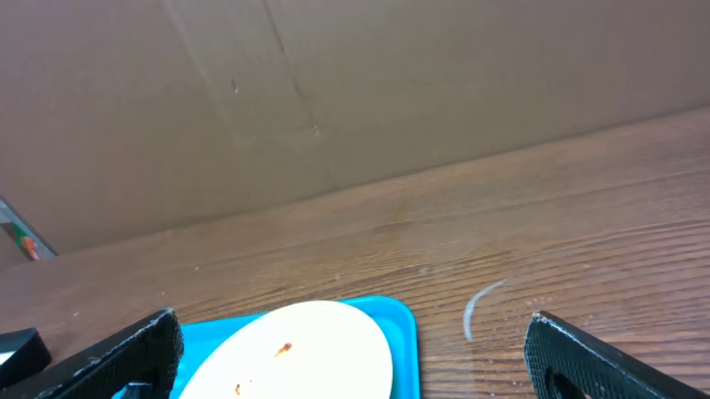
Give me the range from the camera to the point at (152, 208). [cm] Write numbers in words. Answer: seventy-five centimetres
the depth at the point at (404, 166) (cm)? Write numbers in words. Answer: sixty-two centimetres
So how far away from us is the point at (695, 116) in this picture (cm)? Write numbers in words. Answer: fifty centimetres
